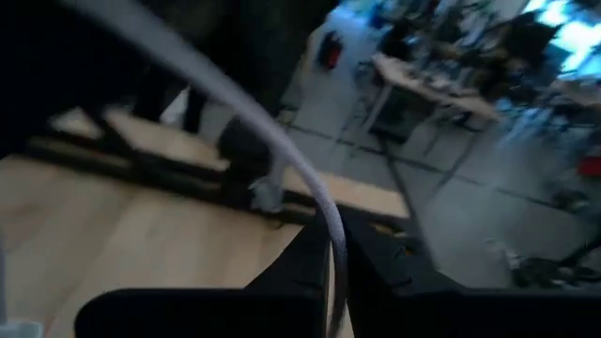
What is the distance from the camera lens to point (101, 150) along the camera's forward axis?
51.7cm

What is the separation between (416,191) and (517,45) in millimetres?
2185

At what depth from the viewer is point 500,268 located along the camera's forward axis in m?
2.135

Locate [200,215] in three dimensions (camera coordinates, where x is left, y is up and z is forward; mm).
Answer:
(172, -76, 500)

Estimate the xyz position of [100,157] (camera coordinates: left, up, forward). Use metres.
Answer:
(0.344, 0.021, 0.504)

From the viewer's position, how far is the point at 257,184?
1.747ft

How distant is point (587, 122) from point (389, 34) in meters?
2.916

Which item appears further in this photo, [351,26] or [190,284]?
[351,26]

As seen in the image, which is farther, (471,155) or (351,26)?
(351,26)

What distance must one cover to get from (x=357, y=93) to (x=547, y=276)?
8.567 ft

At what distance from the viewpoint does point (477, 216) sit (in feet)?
8.437

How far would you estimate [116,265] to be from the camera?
0.394 metres

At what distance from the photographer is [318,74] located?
3931 millimetres

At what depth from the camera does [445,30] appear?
148.90 inches

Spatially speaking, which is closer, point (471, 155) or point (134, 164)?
point (134, 164)

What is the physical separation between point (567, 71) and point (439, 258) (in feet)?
12.666

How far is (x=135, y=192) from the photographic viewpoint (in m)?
0.492
